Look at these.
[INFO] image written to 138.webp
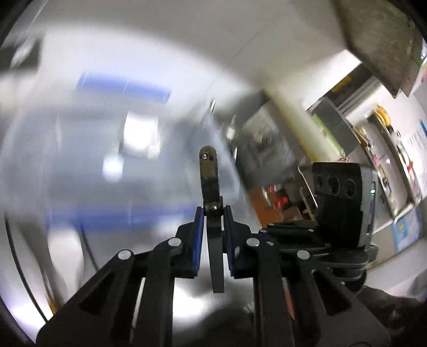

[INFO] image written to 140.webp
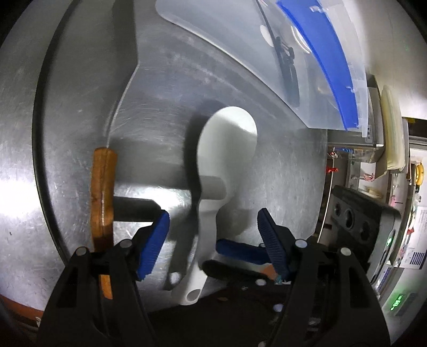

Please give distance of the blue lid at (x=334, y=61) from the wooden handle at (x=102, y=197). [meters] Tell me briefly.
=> Looks like 0.201 metres.
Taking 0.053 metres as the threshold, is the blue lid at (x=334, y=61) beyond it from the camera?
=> yes
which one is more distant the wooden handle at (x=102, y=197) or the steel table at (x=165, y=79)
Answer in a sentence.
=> It's the steel table.
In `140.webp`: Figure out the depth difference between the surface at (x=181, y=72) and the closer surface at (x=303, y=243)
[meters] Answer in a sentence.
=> It's 0.061 metres deeper.
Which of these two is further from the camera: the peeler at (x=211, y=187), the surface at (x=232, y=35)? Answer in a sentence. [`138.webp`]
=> I'd go with the surface at (x=232, y=35).
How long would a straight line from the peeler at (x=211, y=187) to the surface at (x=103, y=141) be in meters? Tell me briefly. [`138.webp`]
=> Best guess: 0.338 metres.
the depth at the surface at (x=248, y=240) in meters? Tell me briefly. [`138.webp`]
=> Close to 0.083 metres.
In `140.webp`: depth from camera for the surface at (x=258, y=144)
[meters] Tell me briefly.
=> Roughly 0.212 metres.
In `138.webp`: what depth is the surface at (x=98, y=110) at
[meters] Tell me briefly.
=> Close to 0.340 metres.
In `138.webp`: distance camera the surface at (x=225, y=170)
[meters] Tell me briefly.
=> Close to 0.336 metres.
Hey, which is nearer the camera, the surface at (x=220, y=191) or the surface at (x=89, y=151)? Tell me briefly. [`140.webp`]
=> Should be the surface at (x=89, y=151).
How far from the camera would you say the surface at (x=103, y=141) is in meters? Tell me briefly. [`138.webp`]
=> Depth: 0.322 metres.
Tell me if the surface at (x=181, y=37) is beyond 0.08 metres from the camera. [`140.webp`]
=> yes
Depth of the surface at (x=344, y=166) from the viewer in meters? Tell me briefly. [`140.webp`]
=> About 1.769 metres from the camera.
